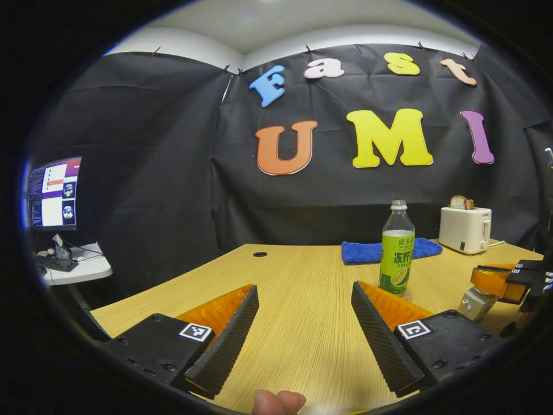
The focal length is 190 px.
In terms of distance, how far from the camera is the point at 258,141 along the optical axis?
83.1 cm

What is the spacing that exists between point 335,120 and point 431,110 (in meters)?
0.448

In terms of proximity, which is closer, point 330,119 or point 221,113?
point 330,119

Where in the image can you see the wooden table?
(303, 358)

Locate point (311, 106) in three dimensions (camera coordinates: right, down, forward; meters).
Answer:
(0.145, -0.542, 0.736)

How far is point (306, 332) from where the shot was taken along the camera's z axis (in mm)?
201

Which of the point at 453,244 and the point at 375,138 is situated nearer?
the point at 453,244

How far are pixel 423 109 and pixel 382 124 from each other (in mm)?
238

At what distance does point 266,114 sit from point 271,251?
2.438 feet

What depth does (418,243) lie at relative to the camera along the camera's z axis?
45.9 cm

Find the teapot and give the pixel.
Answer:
[474, 304]

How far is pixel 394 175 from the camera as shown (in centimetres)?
55.2

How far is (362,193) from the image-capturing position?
23.63 inches

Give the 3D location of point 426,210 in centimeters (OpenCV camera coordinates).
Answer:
(53.7, 0.7, 50.4)

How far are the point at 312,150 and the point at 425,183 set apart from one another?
468mm

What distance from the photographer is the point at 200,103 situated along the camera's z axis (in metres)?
0.833

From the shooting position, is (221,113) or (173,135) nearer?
(173,135)

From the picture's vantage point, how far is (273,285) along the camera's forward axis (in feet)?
1.206

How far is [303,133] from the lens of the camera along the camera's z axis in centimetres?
73.0
